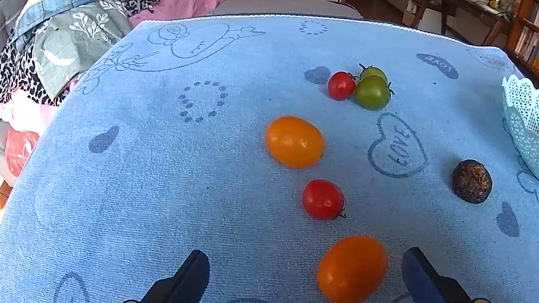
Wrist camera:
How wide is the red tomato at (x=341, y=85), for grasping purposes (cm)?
2.8 centimetres

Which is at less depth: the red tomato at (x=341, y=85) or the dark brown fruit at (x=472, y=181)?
The dark brown fruit

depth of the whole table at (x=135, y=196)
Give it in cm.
16.5 centimetres

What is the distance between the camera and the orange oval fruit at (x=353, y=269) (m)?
0.126 metres

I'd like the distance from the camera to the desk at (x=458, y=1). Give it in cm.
142.1 centimetres

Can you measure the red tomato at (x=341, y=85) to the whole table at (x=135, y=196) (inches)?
8.0 inches

